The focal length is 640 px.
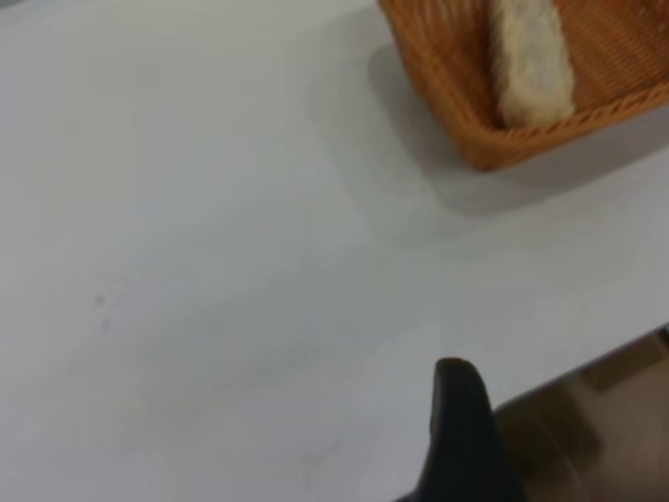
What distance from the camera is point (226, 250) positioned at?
1.681 ft

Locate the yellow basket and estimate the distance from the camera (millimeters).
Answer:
(491, 141), 439 millimeters

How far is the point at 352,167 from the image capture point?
0.54 metres

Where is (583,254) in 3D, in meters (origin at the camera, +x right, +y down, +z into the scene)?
(0.188, -0.003, 0.500)

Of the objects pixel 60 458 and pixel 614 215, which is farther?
pixel 614 215

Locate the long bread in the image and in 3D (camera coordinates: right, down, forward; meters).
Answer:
(532, 63), at (0.152, -0.156, 0.515)

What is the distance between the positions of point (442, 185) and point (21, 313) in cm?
34.6

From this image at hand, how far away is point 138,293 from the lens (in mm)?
498

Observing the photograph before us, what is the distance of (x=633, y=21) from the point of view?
591mm

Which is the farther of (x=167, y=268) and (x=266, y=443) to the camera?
(x=167, y=268)

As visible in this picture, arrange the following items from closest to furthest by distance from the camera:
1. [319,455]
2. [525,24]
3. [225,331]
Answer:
[319,455] < [225,331] < [525,24]

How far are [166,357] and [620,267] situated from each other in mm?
349

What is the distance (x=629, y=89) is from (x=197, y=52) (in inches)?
15.37

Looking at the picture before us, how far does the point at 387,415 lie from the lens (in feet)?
1.47

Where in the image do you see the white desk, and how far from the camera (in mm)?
(231, 263), 507 mm

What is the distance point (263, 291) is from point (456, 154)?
0.20m

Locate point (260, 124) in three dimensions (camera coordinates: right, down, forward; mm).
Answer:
(-72, -119, 568)

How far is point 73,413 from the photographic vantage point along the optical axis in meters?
0.46

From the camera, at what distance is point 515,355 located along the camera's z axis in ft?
1.53

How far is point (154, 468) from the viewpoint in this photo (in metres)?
0.44
